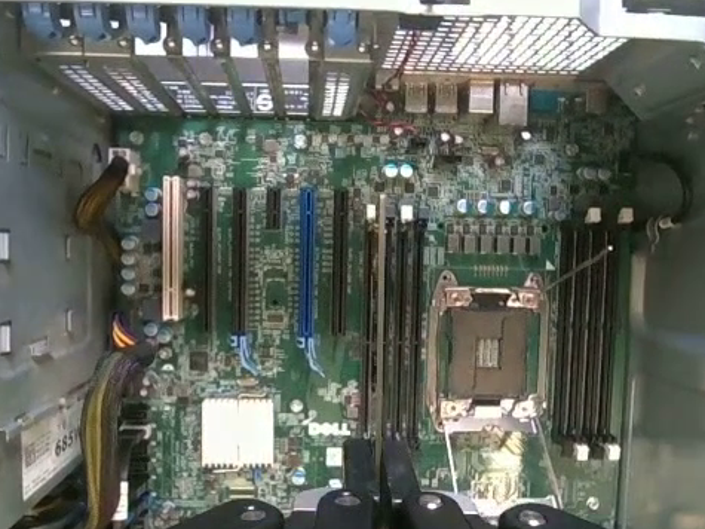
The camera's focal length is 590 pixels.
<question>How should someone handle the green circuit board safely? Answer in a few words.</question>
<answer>Power off, ground yourself, hold edges</answer>
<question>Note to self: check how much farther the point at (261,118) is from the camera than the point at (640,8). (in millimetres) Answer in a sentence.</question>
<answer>That's about 120 mm.</answer>
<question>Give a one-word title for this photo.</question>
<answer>Motherboard</answer>
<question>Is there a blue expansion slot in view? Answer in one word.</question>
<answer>Yes</answer>
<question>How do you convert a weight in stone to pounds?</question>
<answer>Multiply the number of stone by 14 to get pounds.</answer>
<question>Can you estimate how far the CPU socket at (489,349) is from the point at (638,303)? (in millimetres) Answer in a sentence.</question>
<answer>I get 100 mm.</answer>
